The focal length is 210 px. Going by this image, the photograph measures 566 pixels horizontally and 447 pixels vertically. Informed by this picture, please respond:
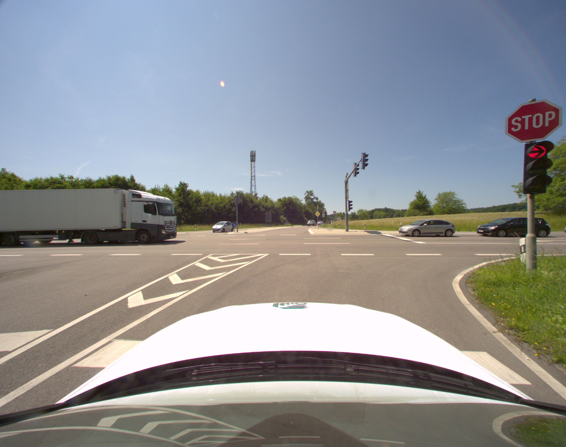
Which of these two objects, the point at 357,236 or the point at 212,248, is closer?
the point at 212,248

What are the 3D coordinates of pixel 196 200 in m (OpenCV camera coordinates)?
(-23.40, -5.41, 54.56)

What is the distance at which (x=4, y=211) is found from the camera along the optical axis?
1505 centimetres

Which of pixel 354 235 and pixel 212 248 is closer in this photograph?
pixel 212 248

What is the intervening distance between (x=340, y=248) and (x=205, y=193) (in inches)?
2263

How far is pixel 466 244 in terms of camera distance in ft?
41.7

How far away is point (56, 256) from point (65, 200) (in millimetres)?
7406

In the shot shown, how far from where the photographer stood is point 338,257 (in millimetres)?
9154

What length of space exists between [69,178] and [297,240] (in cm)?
5730

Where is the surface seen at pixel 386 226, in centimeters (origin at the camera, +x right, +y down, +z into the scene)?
(1524, 57, 3255)

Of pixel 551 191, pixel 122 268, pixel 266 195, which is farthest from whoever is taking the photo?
pixel 266 195

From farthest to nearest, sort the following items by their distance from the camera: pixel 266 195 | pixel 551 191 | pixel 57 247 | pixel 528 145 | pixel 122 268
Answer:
pixel 266 195 > pixel 551 191 > pixel 57 247 > pixel 122 268 > pixel 528 145

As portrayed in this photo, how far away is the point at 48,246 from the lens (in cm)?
1501

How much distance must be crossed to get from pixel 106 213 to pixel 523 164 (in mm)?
21111

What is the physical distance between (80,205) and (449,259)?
2229cm

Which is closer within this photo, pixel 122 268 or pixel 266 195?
pixel 122 268

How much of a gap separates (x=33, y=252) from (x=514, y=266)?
2080 cm

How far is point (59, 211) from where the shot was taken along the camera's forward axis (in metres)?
15.1

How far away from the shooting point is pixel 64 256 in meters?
10.4

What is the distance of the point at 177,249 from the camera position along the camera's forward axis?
1237 cm

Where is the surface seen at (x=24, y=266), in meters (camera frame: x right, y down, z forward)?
(-9.78, 1.64, 7.90)

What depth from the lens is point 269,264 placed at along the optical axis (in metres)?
7.73

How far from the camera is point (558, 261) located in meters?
5.04
